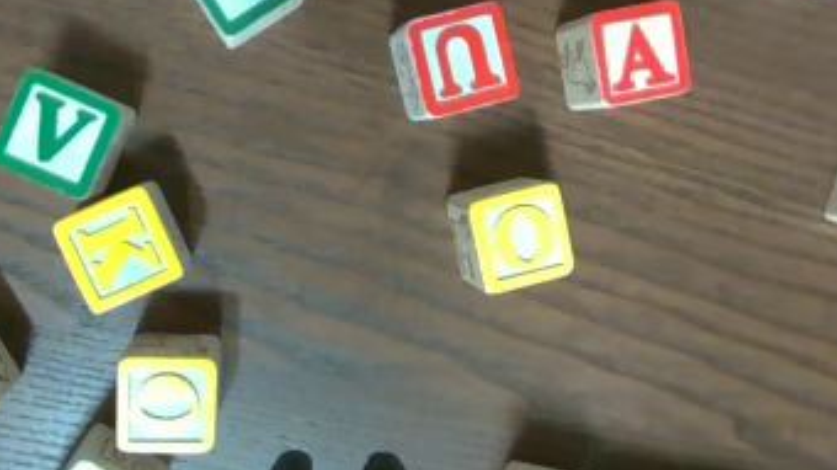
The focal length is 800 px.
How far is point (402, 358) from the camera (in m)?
0.280
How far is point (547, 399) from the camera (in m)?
0.287
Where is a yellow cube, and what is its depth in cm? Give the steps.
Location: (119, 239)
Edges: (70, 272), (175, 224)
Span in pixels = √((175 − 70)² + (272 − 224)²) = 115 px
True span ≈ 3.4 cm
Depth = focal length × true span / span in pixels = 800 × 3.4 / 115 = 23.7 cm
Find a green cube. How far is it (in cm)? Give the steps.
Location: (65, 129)
Edges: (10, 112), (113, 158)
Span in pixels = √((113 − 10)² + (158 − 112)²) = 113 px
True span ≈ 3.2 cm
Depth = focal length × true span / span in pixels = 800 × 3.2 / 113 = 22.7 cm
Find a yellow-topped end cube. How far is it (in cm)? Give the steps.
Location: (508, 215)
Edges: (500, 186), (523, 287)
Span in pixels = √((523 − 500)² + (287 − 186)²) = 104 px
True span ≈ 3.2 cm
Depth = focal length × true span / span in pixels = 800 × 3.2 / 104 = 24.6 cm
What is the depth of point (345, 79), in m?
0.269
